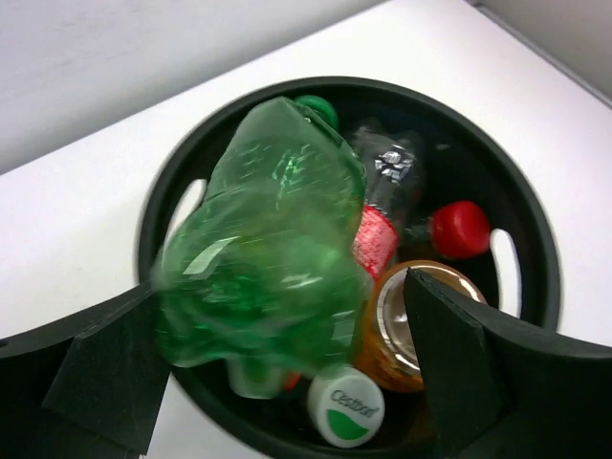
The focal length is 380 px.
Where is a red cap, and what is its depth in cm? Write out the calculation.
Location: (460, 225)
Edges: (461, 201), (461, 258)
Size in pixels = 258 - 201 = 57 px
Physical size ≈ 3.3 cm
Depth = focal length · physical size / size in pixels = 380 · 3.3 / 57 = 22.0 cm
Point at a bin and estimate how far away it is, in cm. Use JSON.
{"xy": [469, 166], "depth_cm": 21.3}
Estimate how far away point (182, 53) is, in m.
0.523
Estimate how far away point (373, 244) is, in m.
0.191
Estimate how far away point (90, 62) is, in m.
0.452
